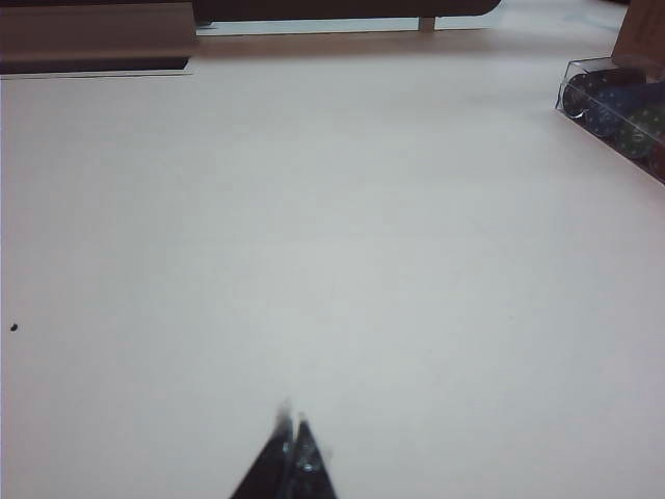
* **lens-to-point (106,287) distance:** 28.7 cm
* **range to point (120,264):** 30.3 cm
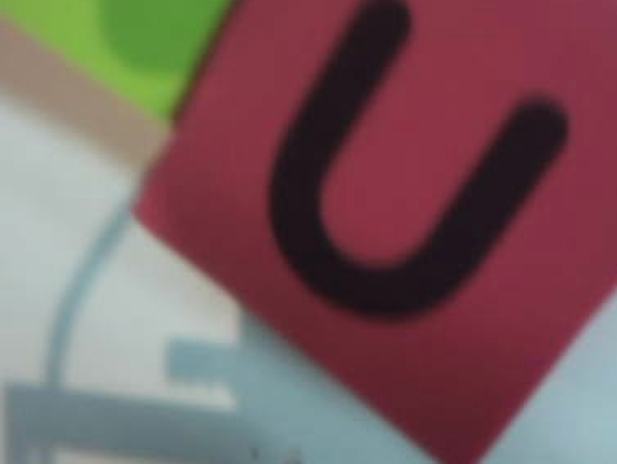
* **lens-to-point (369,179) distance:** 8.0 cm
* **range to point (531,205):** 7.5 cm
